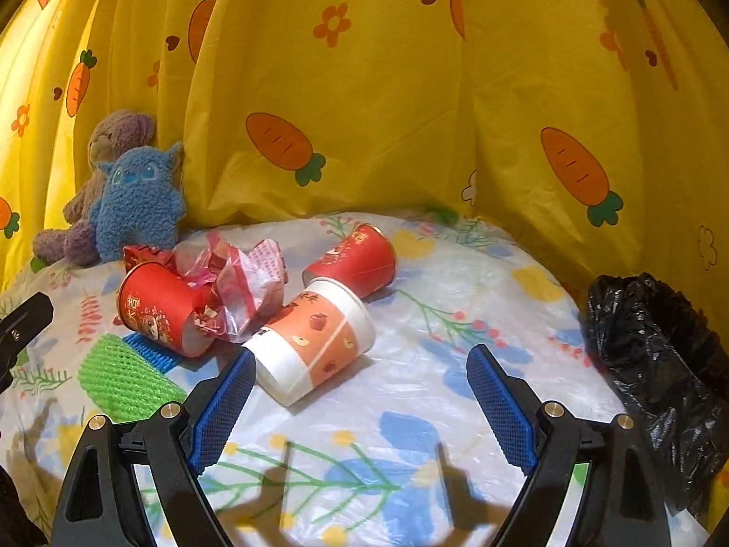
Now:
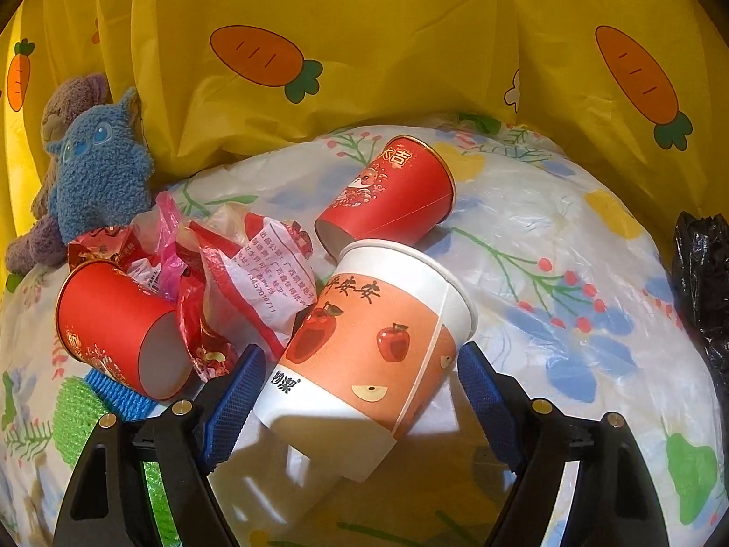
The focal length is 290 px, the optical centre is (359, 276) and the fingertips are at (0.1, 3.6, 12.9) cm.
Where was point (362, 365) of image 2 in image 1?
[301, 329]
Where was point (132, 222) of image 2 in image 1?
[174, 248]
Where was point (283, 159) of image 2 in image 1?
[287, 229]
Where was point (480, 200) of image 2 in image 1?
[422, 272]
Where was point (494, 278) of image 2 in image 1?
[418, 321]
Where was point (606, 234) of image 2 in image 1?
[524, 298]
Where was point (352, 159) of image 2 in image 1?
[336, 237]
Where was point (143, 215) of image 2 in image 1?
[181, 245]
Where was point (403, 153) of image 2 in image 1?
[363, 235]
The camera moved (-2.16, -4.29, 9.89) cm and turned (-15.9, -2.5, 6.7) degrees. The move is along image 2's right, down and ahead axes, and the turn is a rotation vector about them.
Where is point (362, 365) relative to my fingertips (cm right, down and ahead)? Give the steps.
In image 1: (301, 329)
Lens distortion: small
With the camera's turn undone = (301, 329) rotated by (15.9, 2.5, -6.7) degrees = (317, 253)
Parallax in y = 253 - 365 = -112 px
Pixels from centre = 253 - 276 = -23 px
Depth = (focal length * move down - pixels from centre * move ahead) / parallax = (290 * (-4.29) - (-23) * 9.89) / (-112) = (-1244.1 - (-227.47)) / (-112) = -1016.63 / (-112) = 9.1 cm
Right of the camera = (x - centre x) * depth / focal length = (362 - 359) * 9.1 / 290 = 0.1 cm
Down from the camera = (y - centre y) * depth / focal length = (365 - 276) * 9.1 / 290 = 2.8 cm
Offset = (right, down, depth) - fingertips = (0.1, 2.8, 9.1) - (0.1, 3.6, 12.9) = (0.0, -0.8, -3.8) cm
Between the fingers? maybe
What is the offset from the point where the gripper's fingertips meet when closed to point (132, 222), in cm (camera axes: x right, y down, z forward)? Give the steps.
In image 1: (174, 248)
Lens distortion: too large to triangulate
Depth ≈ 19.2 cm
Right of the camera ≈ -19.8 cm
Down from the camera ≈ -4.7 cm
Offset = (right, down, depth) - fingertips = (-19.8, -4.7, 19.2) - (0.1, 3.6, 12.9) = (-19.9, -8.3, 6.3) cm
Between the fingers? no
